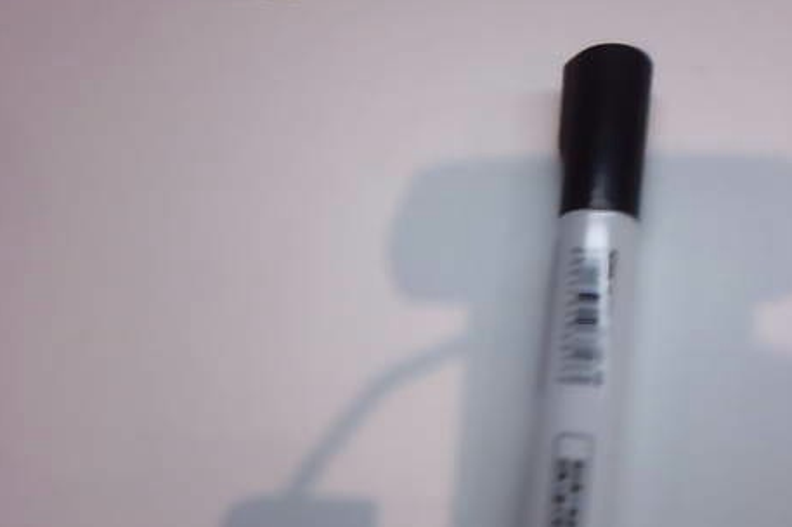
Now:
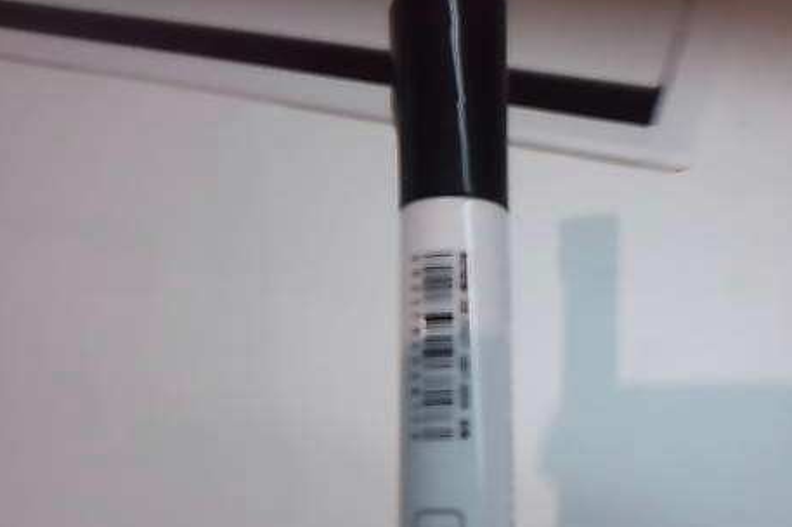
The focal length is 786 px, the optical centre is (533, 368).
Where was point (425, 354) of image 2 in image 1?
moved
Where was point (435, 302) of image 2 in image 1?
moved
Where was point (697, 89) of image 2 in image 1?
out of view
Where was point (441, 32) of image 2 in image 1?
moved
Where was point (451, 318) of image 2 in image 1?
moved
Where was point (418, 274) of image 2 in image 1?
moved
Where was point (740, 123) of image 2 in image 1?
out of view
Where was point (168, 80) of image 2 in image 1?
out of view
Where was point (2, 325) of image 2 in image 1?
out of view
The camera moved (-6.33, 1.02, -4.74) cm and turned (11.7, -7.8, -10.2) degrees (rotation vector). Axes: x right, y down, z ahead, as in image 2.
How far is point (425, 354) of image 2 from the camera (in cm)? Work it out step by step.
Match in image 1: it moved, so can't triangulate
Depth: about 9.6 cm
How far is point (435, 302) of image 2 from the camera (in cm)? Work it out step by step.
Match in image 1: it moved, so can't triangulate
Depth: about 9.7 cm
